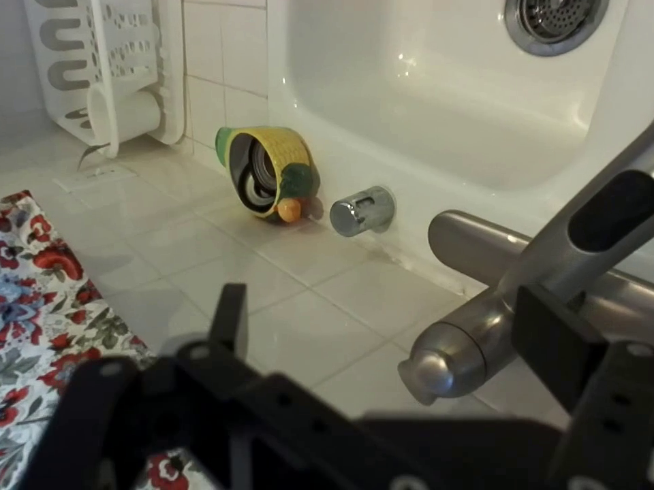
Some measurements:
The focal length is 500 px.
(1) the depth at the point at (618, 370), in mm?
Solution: 110mm
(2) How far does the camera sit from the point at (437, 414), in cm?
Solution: 38.3cm
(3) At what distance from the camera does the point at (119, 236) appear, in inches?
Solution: 24.1in
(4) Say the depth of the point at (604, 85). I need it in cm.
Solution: 41.1cm
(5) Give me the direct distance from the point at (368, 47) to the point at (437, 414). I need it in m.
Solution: 0.502m
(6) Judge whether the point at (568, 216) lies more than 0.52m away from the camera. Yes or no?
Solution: no
